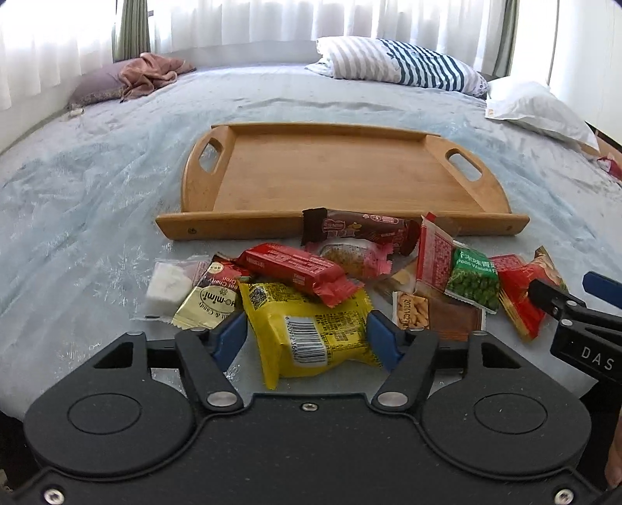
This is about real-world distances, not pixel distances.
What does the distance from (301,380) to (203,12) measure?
71.65 inches

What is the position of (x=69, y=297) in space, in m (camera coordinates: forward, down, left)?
(0.167, 0.041, 0.189)

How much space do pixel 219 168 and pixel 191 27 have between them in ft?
5.181

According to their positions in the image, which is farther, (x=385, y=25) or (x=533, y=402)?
(x=385, y=25)

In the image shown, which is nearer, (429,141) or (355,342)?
(355,342)

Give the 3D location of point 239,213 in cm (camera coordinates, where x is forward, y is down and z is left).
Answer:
(22.4, -2.5, 5.6)

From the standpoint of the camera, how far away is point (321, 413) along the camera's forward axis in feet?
0.184

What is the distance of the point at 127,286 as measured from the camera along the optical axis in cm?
18.5

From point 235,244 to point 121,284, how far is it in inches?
3.90

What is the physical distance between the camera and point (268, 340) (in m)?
0.146

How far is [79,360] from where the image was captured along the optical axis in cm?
13.3

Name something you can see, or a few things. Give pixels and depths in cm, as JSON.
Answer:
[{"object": "pink cloth", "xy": [147, 74], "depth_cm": 83.7}, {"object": "yellow packet", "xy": [311, 330], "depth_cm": 15.2}, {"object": "brown bar", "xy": [361, 227], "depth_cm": 21.6}, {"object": "green pea packet", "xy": [472, 281], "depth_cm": 18.3}, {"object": "empty wooden tray", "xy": [233, 229], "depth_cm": 22.9}]

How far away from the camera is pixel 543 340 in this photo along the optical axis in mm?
162

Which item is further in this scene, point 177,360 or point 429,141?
point 429,141

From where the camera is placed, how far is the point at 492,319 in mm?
180

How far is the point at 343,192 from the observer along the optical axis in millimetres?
293

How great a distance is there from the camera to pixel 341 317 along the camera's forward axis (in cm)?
16.5

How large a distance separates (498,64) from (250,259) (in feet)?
6.928
